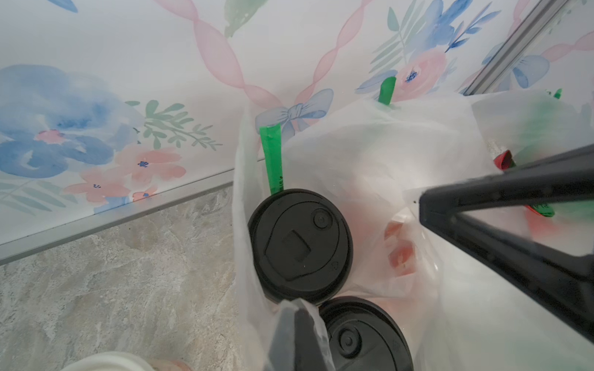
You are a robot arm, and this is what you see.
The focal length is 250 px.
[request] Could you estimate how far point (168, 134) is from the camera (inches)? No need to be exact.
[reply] I'd estimate 13 in.
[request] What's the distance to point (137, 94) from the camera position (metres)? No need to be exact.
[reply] Somewhere near 0.27 m.
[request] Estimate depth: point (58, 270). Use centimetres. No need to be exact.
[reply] Around 33 cm.
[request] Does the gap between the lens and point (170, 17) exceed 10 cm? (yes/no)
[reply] Yes
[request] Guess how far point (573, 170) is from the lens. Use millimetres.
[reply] Somewhere near 83 mm.
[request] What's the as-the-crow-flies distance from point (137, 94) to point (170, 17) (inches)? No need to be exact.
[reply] It's about 3 in.
